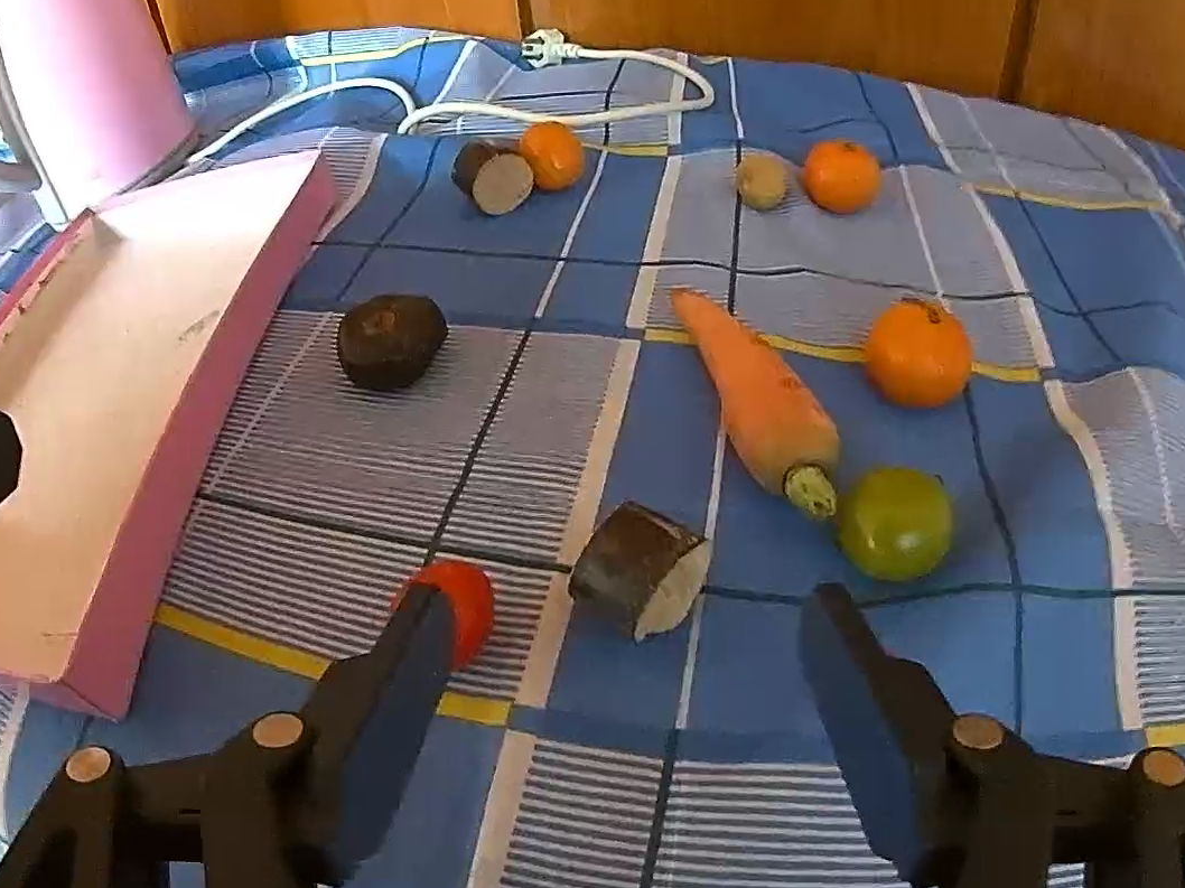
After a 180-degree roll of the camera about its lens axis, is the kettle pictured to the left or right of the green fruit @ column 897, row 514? right
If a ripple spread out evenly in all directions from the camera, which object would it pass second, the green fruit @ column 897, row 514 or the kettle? the kettle
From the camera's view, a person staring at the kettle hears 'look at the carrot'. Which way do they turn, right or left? right
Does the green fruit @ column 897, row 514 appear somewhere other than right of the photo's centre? no
